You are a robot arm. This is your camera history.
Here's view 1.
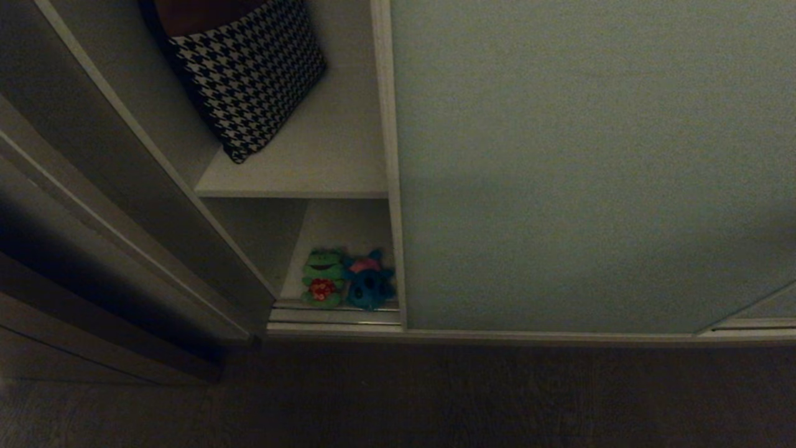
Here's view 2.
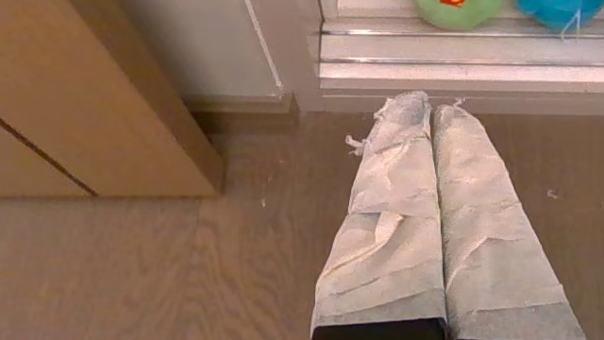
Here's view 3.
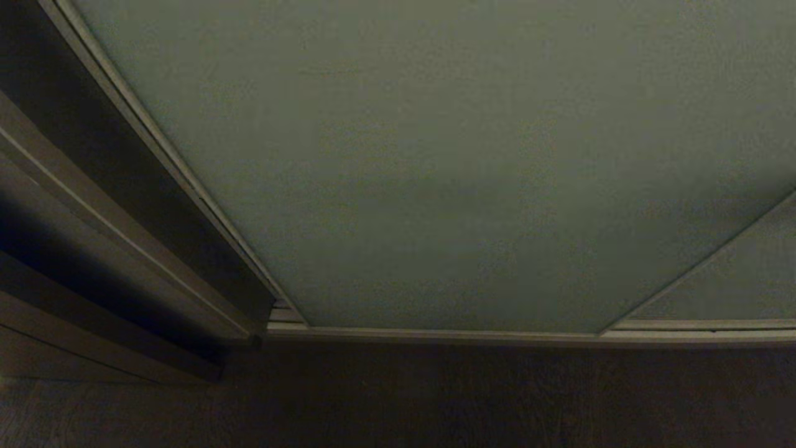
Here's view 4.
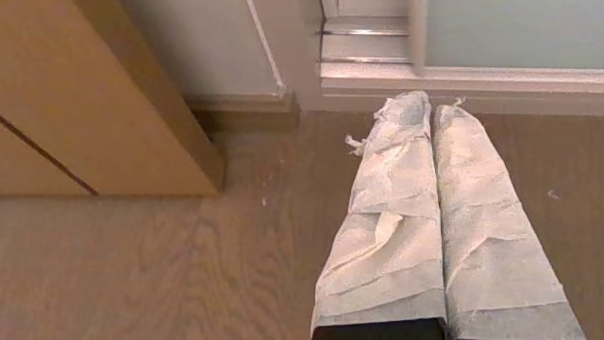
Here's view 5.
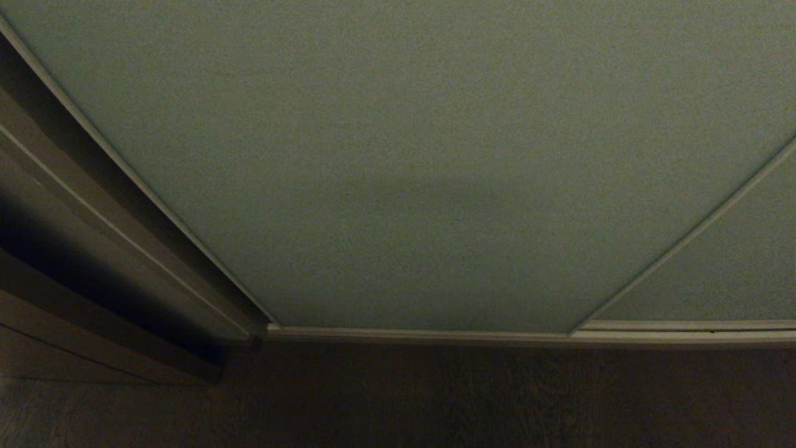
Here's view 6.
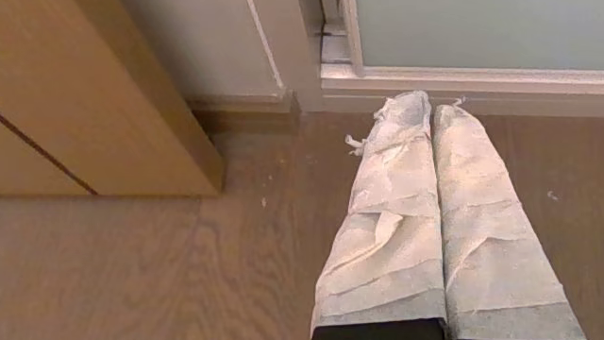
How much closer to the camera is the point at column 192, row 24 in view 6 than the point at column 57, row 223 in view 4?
186 millimeters
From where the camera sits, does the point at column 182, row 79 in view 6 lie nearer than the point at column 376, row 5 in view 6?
No
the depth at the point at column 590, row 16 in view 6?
606 millimeters
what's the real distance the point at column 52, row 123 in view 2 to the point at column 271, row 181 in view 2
285 millimeters
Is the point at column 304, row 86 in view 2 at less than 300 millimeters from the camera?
No
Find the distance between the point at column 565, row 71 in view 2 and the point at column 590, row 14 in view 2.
72 millimeters
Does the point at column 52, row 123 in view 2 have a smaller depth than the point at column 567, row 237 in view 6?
Yes
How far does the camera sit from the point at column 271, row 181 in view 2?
798 millimeters
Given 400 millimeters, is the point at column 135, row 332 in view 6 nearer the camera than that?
No
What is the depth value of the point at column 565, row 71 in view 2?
716 millimeters
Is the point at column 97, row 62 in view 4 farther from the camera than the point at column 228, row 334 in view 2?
No
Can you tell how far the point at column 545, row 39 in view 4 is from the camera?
656 millimeters
